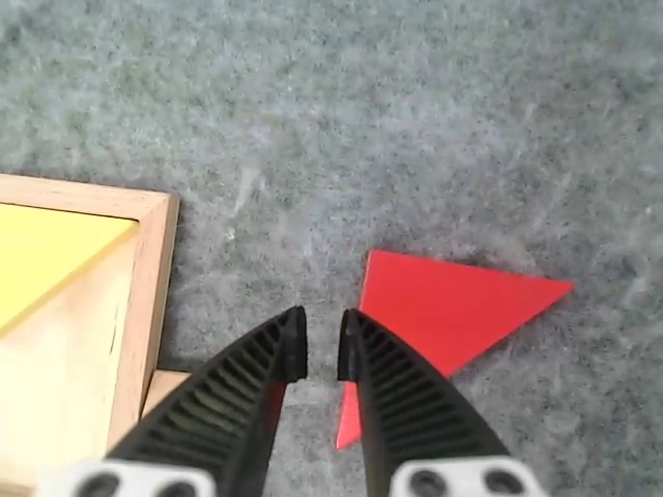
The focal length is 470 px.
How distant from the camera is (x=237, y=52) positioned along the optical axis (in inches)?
6.91

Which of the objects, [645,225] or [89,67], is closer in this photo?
[645,225]

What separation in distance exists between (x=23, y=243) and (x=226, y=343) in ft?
0.26

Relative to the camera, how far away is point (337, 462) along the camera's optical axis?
161mm

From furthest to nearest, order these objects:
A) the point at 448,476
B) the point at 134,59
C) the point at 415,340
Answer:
1. the point at 134,59
2. the point at 415,340
3. the point at 448,476

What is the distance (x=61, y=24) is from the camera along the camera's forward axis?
0.18 meters

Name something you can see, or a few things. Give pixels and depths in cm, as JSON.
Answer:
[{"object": "red triangle", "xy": [456, 300], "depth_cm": 15.5}]

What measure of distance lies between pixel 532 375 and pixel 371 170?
9.0 cm

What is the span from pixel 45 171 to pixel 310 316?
0.12 metres

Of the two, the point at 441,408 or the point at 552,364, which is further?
the point at 552,364

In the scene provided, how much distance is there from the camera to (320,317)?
166 millimetres

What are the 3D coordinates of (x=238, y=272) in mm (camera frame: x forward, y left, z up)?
(169, 37, -9)

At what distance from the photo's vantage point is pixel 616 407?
0.513 feet

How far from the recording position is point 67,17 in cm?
18.2

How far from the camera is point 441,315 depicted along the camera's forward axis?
0.508 feet

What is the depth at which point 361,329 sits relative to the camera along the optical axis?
0.393 ft

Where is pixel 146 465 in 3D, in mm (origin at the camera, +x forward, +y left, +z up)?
(75, 31, -35)

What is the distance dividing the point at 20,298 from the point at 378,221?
127 millimetres
